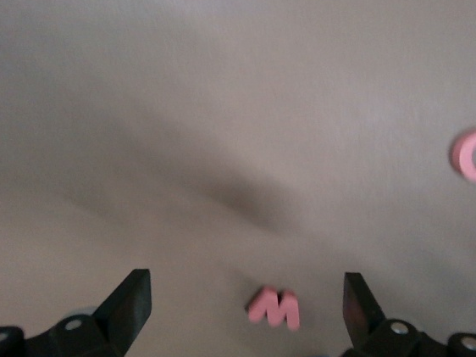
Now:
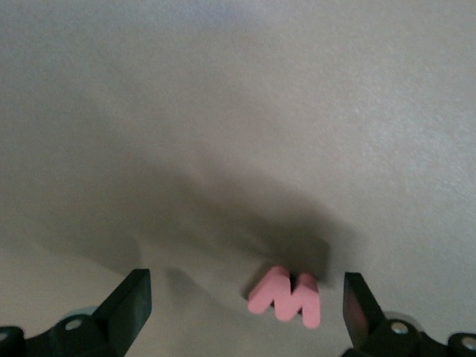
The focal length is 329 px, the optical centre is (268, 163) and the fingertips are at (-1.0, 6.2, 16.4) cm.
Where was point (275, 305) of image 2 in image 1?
[267, 314]
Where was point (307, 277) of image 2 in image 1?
[290, 293]
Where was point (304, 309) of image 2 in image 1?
[288, 316]
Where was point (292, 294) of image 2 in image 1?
[279, 305]
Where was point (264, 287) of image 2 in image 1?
[259, 301]
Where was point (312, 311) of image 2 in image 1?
[294, 317]
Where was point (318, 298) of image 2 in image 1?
[297, 307]
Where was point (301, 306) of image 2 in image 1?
[285, 314]
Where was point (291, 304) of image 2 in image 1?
[279, 313]
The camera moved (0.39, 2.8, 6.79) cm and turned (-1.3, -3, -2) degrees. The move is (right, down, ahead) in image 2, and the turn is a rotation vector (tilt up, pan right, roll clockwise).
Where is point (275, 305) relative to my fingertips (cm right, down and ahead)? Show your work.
Match in image 1: (267, 314)
Lens distortion: small
With the camera's turn undone = (267, 314) rotated by (1.3, 3, 2) degrees = (279, 305)
Shift in x = 279 − 275 = 4 px, too small to triangulate
Estimated depth ≈ 15.2 cm
Right of the camera = (x − centre x) × depth ÷ focal length = (275 − 268) × 15.2 ÷ 329 = 0.3 cm
Down from the camera = (y − centre y) × depth ÷ focal length = (305 − 163) × 15.2 ÷ 329 = 6.6 cm
Offset = (right, down, depth) − fingertips = (0.3, 6.6, 15.2) − (-1.0, 6.2, 16.4) = (1.3, 0.4, -1.2) cm
Between the fingers? yes
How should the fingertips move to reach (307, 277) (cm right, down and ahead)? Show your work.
Match in image 1: (290, 293)
Lens distortion: small
With the camera's turn undone = (290, 293) rotated by (1.3, 3, 2) degrees = (303, 286)
Shift in y = 286 − 277 = 9 px, too small to triangulate
Estimated depth ≈ 15.5 cm
Right of the camera = (x − centre x) × depth ÷ focal length = (307 − 268) × 15.5 ÷ 329 = 1.8 cm
Down from the camera = (y − centre y) × depth ÷ focal length = (277 − 163) × 15.5 ÷ 329 = 5.4 cm
Offset = (right, down, depth) − fingertips = (1.8, 5.4, 15.5) − (-1.0, 6.2, 16.4) = (2.8, -0.8, -0.9) cm
Between the fingers? maybe
